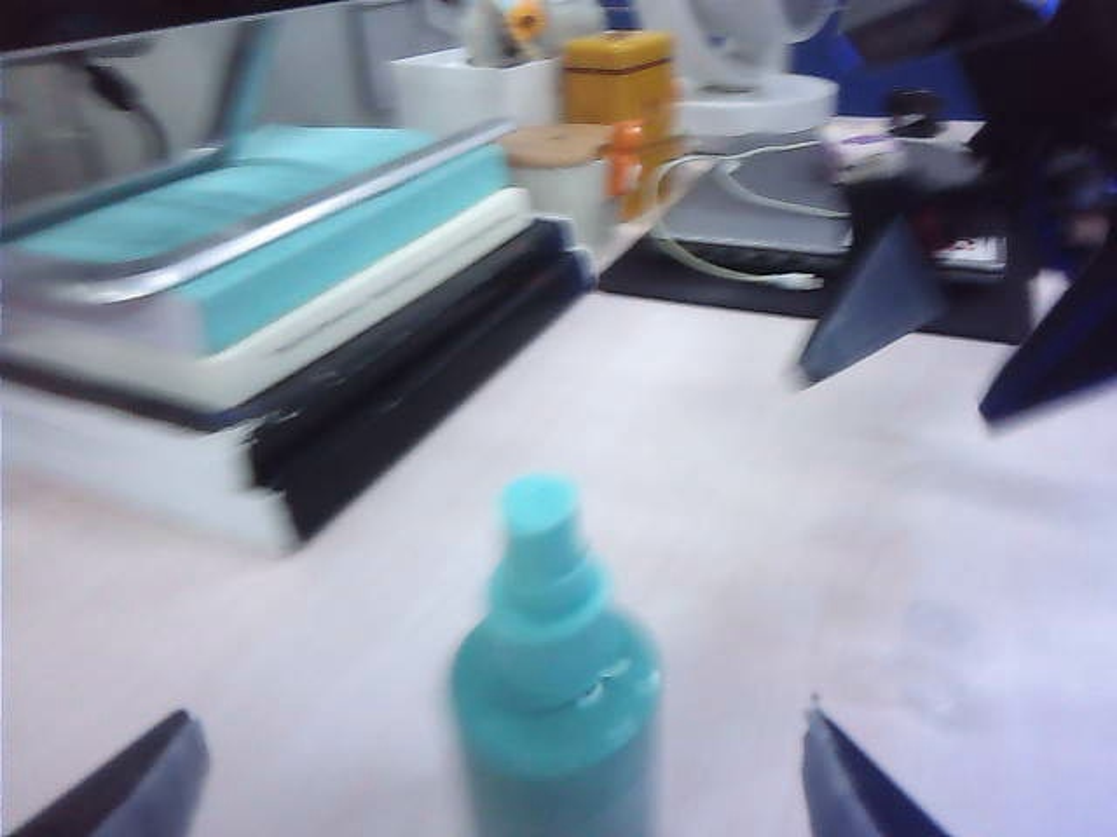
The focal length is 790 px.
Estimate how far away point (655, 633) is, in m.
0.272
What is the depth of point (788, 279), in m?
0.511
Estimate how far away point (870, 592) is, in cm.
28.3
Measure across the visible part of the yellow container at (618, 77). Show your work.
Actual size ≈ 9.5 cm
Edges: (564, 87), (674, 87)
Size in the image = 674 - 564 = 110 px
